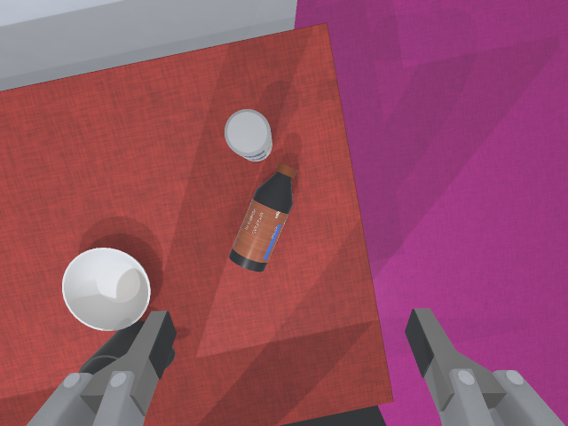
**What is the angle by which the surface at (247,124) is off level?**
Roughly 0 deg.

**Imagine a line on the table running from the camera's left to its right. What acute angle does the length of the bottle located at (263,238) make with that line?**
Roughly 67 deg.

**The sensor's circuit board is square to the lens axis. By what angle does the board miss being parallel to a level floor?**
Roughly 7 deg.

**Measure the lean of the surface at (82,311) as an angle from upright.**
Roughly 28 deg.

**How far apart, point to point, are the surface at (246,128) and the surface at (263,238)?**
Roughly 16.2cm.

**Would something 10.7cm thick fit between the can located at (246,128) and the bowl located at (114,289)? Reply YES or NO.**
YES.

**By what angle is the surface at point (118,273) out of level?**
Roughly 0 deg.

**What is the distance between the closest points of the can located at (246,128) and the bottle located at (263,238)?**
Roughly 2.0cm.

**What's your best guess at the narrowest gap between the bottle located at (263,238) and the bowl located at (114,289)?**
Roughly 12.7cm.

